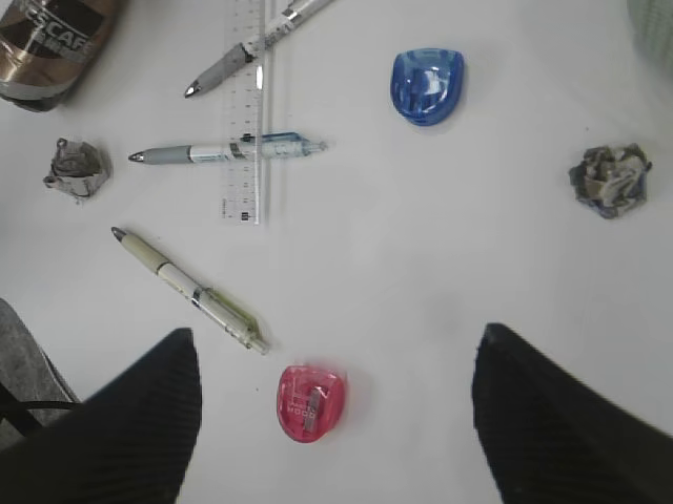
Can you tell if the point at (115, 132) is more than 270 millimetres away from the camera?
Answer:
yes
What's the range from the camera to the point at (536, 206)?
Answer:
around 269 millimetres
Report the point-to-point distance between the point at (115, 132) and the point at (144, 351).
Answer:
around 160 millimetres
